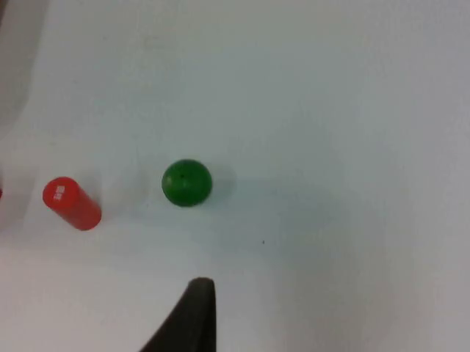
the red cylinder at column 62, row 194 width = 2.5 cm
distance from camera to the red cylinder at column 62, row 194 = 35.3 cm
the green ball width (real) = 4.3 cm
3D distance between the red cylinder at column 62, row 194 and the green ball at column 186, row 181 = 9.8 cm
